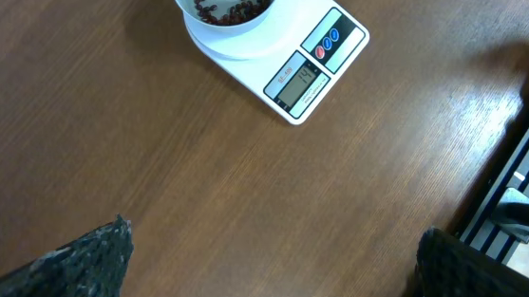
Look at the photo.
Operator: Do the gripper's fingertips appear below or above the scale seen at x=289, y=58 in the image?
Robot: below
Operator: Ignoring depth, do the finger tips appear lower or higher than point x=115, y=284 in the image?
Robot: higher
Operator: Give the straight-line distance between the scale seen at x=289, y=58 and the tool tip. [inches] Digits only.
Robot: 12.2
